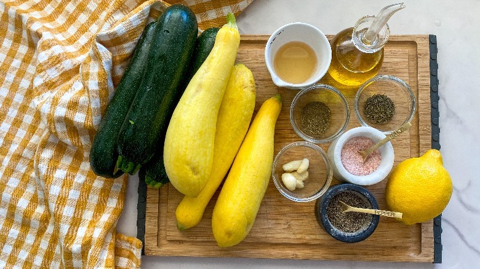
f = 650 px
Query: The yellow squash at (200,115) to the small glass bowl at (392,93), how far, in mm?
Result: 235 mm
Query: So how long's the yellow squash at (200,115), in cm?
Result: 18.9 cm
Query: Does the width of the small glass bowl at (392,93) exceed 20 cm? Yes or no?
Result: no
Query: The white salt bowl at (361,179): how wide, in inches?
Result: 2.9 in
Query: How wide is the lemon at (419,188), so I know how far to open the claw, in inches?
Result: 2.7 in
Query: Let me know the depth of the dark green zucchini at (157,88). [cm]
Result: 69.9 cm
